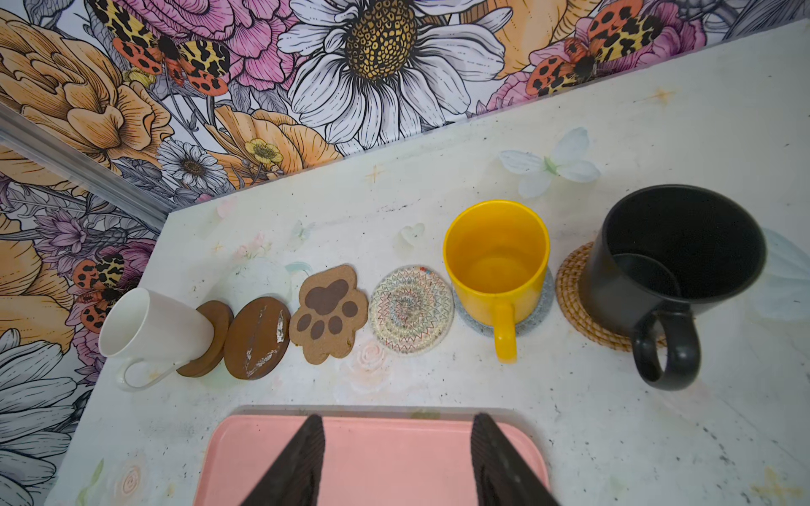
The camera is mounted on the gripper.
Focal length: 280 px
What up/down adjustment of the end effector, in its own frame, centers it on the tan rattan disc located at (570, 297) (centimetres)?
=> 6.4 centimetres down
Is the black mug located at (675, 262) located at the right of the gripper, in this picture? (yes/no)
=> Yes
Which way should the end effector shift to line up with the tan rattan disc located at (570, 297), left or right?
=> Right
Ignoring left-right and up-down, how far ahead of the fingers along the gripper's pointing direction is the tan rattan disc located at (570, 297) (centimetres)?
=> 17.5 centimetres
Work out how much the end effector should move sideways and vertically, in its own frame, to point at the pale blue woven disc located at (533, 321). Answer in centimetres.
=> 14.0 centimetres to the right, then 8.6 centimetres down
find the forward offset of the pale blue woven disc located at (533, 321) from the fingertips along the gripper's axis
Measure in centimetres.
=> 16.8 centimetres
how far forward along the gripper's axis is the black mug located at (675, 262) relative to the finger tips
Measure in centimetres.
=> 15.1 centimetres
